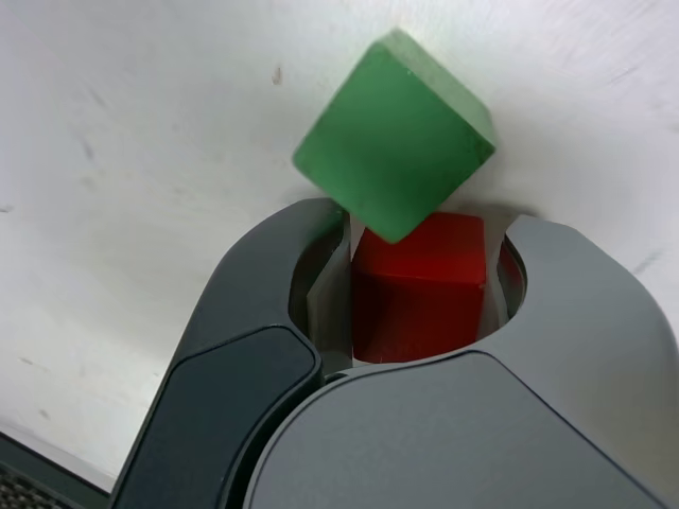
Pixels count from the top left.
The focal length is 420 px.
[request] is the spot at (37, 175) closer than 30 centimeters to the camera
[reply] yes
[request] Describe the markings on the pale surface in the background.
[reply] Small dark scuffs and smudges
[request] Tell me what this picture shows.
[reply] A gray gripper has a red block between its jaws, with a green block just beyond it, above a scuffed whitish surface.
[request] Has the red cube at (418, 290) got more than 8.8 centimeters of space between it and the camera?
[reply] yes
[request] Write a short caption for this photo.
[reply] Gripper with red and green blocks
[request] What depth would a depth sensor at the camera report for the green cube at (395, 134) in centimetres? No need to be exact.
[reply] about 10 centimeters
